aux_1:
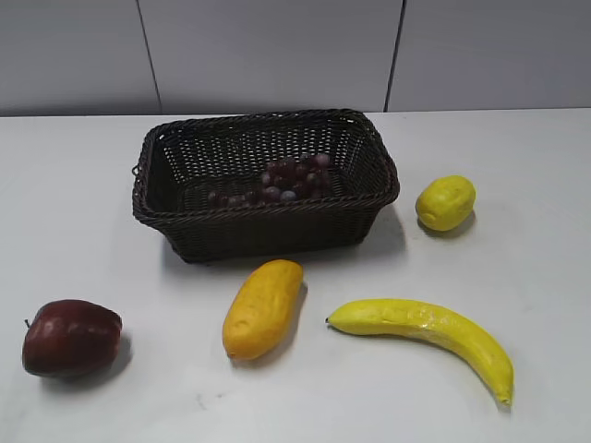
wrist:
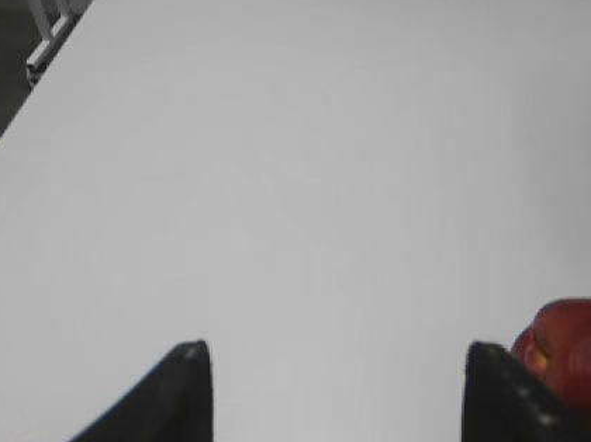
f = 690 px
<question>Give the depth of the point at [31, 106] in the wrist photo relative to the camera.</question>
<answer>56.1 centimetres</answer>
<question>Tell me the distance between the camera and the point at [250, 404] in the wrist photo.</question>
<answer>38.2 centimetres</answer>
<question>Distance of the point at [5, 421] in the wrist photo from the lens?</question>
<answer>38.2 centimetres</answer>
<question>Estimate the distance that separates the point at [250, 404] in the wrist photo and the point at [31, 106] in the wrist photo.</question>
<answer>32.2 centimetres</answer>
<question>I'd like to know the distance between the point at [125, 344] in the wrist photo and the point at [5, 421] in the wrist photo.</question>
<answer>7.2 centimetres</answer>
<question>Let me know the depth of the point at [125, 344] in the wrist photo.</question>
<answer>41.0 centimetres</answer>
